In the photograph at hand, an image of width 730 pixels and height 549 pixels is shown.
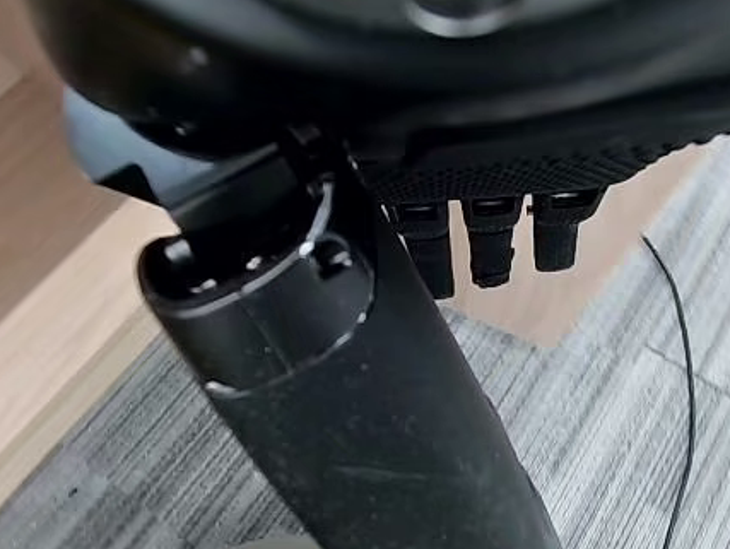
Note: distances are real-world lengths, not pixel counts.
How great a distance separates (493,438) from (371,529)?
24mm

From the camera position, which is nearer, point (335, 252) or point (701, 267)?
point (335, 252)

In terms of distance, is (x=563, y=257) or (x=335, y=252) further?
(x=563, y=257)

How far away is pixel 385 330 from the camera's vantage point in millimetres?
65

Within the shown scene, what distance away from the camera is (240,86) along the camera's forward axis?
52 mm

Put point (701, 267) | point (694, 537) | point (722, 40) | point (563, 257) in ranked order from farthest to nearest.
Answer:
point (701, 267), point (694, 537), point (563, 257), point (722, 40)

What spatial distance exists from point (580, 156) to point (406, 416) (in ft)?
0.13

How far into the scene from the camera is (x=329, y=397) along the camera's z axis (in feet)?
0.21

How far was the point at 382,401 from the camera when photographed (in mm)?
67

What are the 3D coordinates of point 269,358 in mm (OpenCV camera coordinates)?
(-11, 10, 63)

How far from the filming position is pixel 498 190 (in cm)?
7.3

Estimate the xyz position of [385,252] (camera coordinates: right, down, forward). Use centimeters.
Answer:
(0.3, -0.3, 6.6)

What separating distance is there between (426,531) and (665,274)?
737 millimetres

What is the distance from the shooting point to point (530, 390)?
2.080 ft

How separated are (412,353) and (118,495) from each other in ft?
2.18

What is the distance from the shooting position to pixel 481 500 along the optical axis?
0.08 m

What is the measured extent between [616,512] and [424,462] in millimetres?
621

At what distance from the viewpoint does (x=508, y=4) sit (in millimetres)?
44

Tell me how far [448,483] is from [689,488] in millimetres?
656

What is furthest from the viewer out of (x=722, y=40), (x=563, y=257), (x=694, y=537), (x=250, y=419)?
(x=694, y=537)

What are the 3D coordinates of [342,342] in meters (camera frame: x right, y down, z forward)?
(-0.003, 0.008, 0.063)

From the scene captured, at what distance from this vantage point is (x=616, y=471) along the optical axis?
0.58 meters

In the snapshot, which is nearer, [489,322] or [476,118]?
[476,118]
